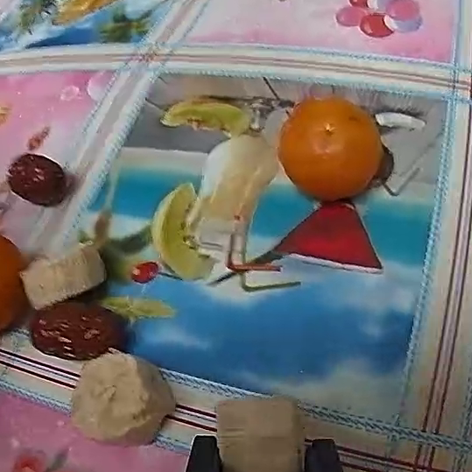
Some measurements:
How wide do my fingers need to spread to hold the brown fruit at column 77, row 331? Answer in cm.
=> 1.7
